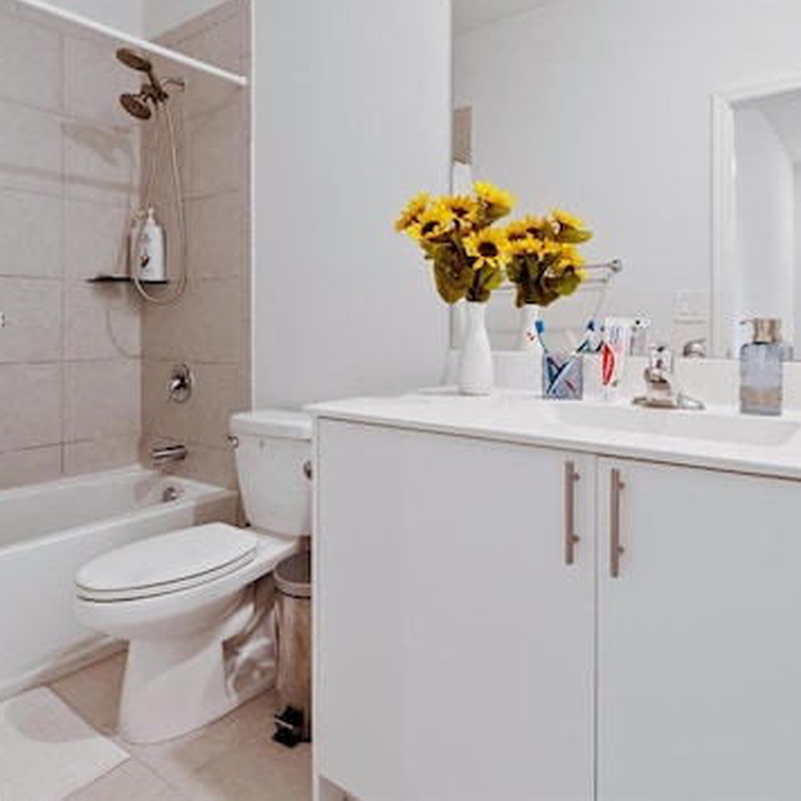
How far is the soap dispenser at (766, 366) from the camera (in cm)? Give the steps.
Endpoints: (764, 317), (762, 415)
Real size ≈ 17.4 cm
Apparent size = √((764 - 762)² + (415 - 317)²) = 98 px
Focal length ≈ 630 px
Distance from the camera = focal length · real size / apparent size = 630 · 17.4 / 98 = 111.9 cm
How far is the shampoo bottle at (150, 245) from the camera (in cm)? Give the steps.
Endpoints: (146, 209), (149, 283)
Real size ≈ 28.7 cm
Apparent size = √((149 - 146)² + (283 - 209)²) = 74 px
Distance from the camera = focal length · real size / apparent size = 630 · 28.7 / 74 = 244.3 cm
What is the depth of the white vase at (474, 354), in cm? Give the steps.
Endpoints: (476, 301), (476, 395)
Real size ≈ 21.1 cm
Apparent size = 395 - 301 = 94 px
Distance from the camera = focal length · real size / apparent size = 630 · 21.1 / 94 = 141.4 cm
